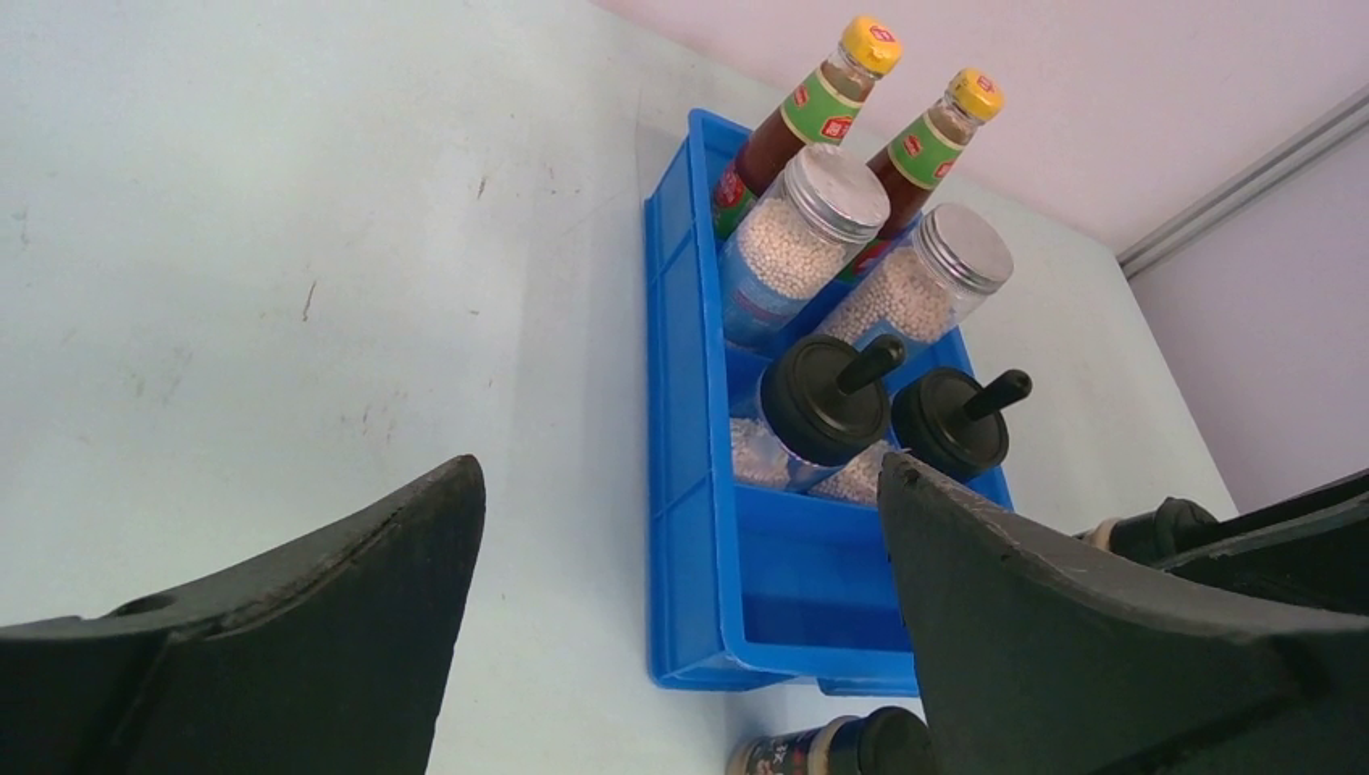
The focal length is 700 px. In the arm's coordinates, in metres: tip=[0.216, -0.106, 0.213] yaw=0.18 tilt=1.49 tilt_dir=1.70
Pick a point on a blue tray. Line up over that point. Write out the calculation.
Blue tray: pixel (772, 598)
Where the gripper would land: (464, 668)
Gap right in the picture ≈ 0.161 m
Gap up in the picture ≈ 0.050 m
Picture right, in the arm's axes = (cos(yaw), sin(yaw)) = (cos(0.18), sin(0.18)) = (0.984, 0.179)
Picture up, in the arm's axes = (-sin(yaw), cos(yaw)) = (-0.179, 0.984)
Move = gap right · picture right + gap up · picture up = 0.161 · (0.984, 0.179) + 0.050 · (-0.179, 0.984) = (0.149, 0.078) m
New position = tip + move = (0.216, -0.106) + (0.149, 0.078) = (0.365, -0.028) m
Distance to move = √(0.149² + 0.078²) = 0.168 m
Lined up to begin with (within 0.02 m)? 0.168 ≥ 0.02, so no
